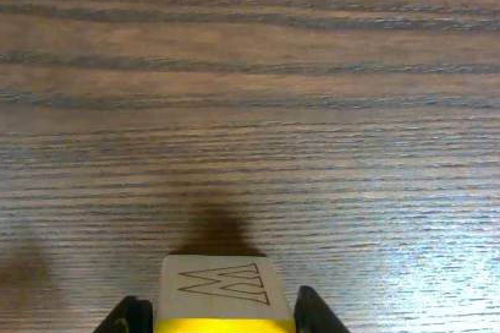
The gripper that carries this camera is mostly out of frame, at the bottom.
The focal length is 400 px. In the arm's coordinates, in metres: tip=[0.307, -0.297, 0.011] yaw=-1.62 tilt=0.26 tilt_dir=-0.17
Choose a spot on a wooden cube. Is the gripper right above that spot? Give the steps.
Wooden cube: pixel (225, 323)
Spot straight below the gripper: (204, 317)
Gap right in the picture ≈ 0.004 m
Gap up in the picture ≈ 0.009 m
Picture right, in the arm's axes = (cos(yaw), sin(yaw)) = (cos(-1.62), sin(-1.62)) = (-0.049, -0.999)
Picture up, in the arm's axes = (-sin(yaw), cos(yaw)) = (0.999, -0.049)
Move = gap right × picture right + gap up × picture up = 0.004 × (-0.049, -0.999) + 0.009 × (0.999, -0.049) = (0.009, -0.004) m
Goal = tip + move = (0.307, -0.297) + (0.009, -0.004) = (0.316, -0.301) m
Distance to move = √(0.009² + (-0.004)²) = 0.010 m
Lined up (within 0.02 m)? 0.010 < 0.02, so yes
